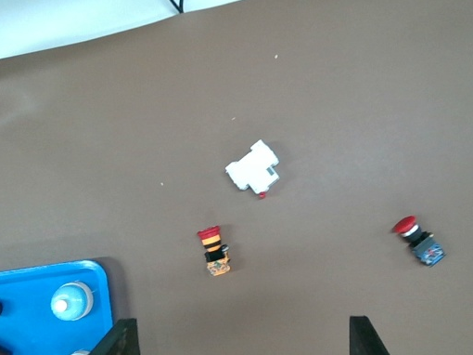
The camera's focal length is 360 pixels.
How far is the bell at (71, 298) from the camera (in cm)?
58.2
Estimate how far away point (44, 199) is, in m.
0.641
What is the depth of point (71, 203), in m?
0.636
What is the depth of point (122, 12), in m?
0.633
